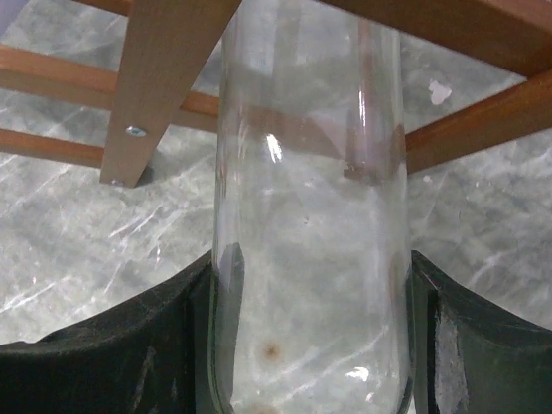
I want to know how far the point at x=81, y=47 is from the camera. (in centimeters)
Approx. 33.7 cm.
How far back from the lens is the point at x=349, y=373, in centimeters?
Approx. 10.5 cm.
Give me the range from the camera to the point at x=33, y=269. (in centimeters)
Approx. 30.6 cm.
